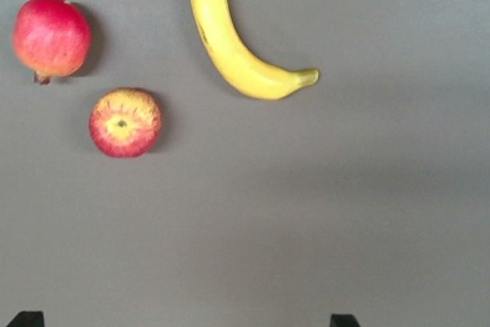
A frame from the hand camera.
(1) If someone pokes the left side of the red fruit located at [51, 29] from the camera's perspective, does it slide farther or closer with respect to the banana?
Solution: closer
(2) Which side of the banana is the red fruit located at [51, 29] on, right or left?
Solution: left
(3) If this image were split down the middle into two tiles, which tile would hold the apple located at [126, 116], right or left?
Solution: left
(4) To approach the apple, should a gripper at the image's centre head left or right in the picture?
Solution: left
